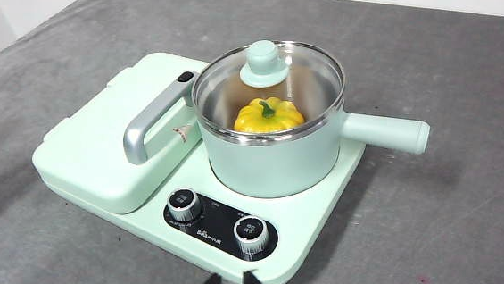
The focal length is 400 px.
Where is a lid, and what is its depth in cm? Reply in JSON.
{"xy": [263, 66], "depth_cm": 39.0}
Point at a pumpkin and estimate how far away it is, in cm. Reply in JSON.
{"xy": [268, 114], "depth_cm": 44.2}
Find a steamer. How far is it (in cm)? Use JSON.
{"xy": [281, 160], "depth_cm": 39.2}
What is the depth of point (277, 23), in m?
0.786
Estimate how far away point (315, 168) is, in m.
0.419
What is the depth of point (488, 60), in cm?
61.3
